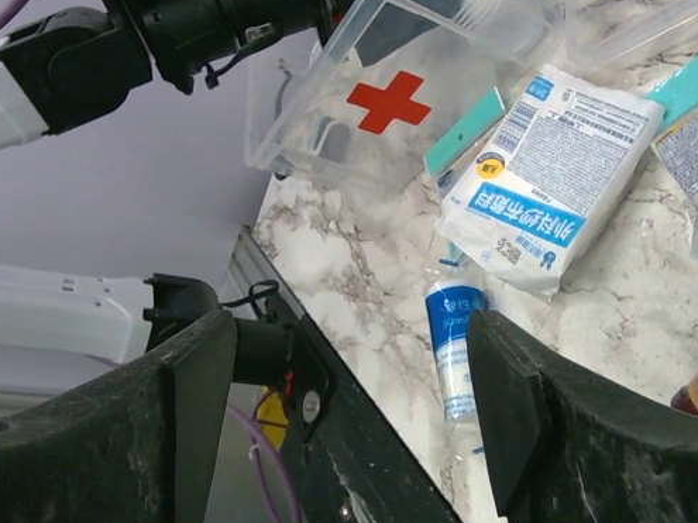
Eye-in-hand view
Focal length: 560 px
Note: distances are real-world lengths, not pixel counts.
Query: how far away is point <310, 403> from point <532, 9>
Result: Taking depth into account, point <532, 9> and point <310, 403> are 35.6 cm apart.
Query: Check which of point <536, 355> and point <310, 403> is farther from the camera.
Result: For point <536, 355> versus point <310, 403>, the deeper object is point <310, 403>.
Query: Say the depth of point <532, 288>.
Result: The camera's distance to point <532, 288> comes out to 27.8 cm.
Query: Distance of point <563, 167> from the lens?
Result: In camera coordinates, point <563, 167> has a depth of 27.6 cm.
Query: What's the distance to point <317, 362> from the camera position?
Result: The distance between the lens and point <317, 362> is 50.1 cm.
Query: does point <230, 47> exceed 56 cm in distance from the camera
True or false?
Result: false
